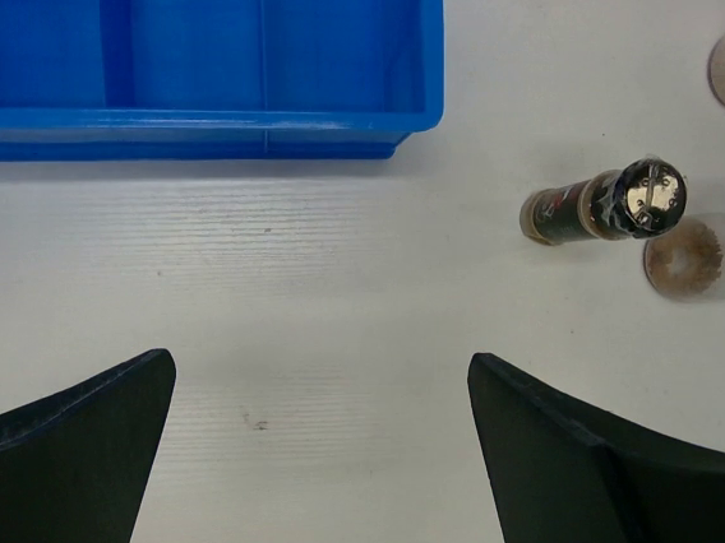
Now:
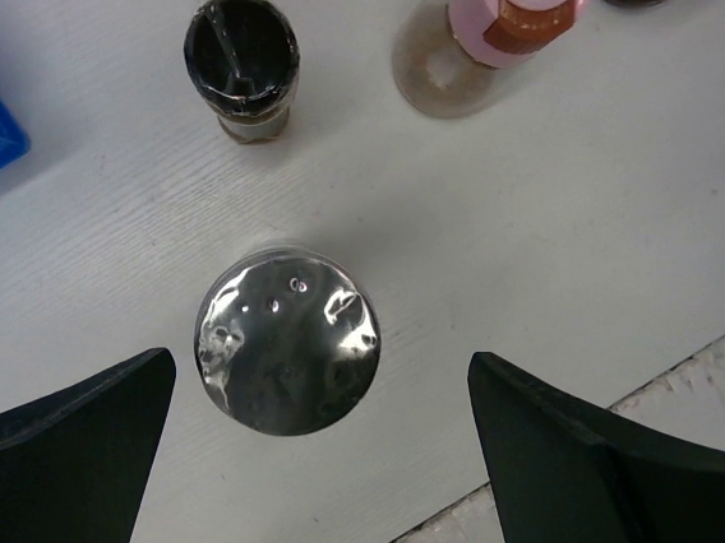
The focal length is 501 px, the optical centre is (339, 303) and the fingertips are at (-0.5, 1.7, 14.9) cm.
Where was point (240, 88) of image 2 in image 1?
[639, 217]
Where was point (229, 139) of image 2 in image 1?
[520, 227]
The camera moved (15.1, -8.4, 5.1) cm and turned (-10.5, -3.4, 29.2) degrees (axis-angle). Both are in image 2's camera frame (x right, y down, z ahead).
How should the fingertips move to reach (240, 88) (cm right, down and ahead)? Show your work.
Same point in image 1: (639, 217)
Lens distortion: small
With the camera's turn undone = (639, 217) rotated by (10.5, 3.4, -29.2) degrees = (591, -47)
Parallax in x = 591 − 240 = 351 px
Pixels from centre = 591 − 339 = 252 px
Depth = (focal length × move right − pixels from centre × move ahead) ÷ parallax = (501 × 15.1 − 252 × 5.1) ÷ 351 = (7565.1 − 1285.2) ÷ 351 = 6279.9 ÷ 351 = 17.9 cm
Right of the camera = (x − centre x) × depth ÷ focal length = (240 − 339) × 17.9 ÷ 501 = -3.5 cm
Down from the camera = (y − centre y) × depth ÷ focal length = (88 − 303) × 17.9 ÷ 501 = -7.7 cm
Offset = (right, down, depth) − fingertips = (-3.5, -7.7, 17.9) − (-0.5, 1.7, 14.9) = (-3.0, -9.4, 3.0) cm
Between the fingers? no
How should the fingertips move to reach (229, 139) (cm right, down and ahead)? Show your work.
Same point in image 1: (520, 227)
Lens distortion: small
With the camera's turn undone = (520, 227) rotated by (10.5, 3.4, -29.2) degrees = (476, 35)
Parallax in x = 476 − 229 = 247 px
Pixels from centre = 476 − 339 = 137 px
Depth = (focal length × move right − pixels from centre × move ahead) ÷ parallax = (501 × 15.1 − 137 × 5.1) ÷ 247 = (7565.1 − 698.7) ÷ 247 = 6866.4 ÷ 247 = 27.8 cm
Right of the camera = (x − centre x) × depth ÷ focal length = (229 − 339) × 27.8 ÷ 501 = -6.1 cm
Down from the camera = (y − centre y) × depth ÷ focal length = (139 − 303) × 27.8 ÷ 501 = -9.1 cm
Offset = (right, down, depth) − fingertips = (-6.1, -9.1, 27.8) − (-0.5, 1.7, 14.9) = (-5.6, -10.8, 12.9) cm
Between the fingers? no
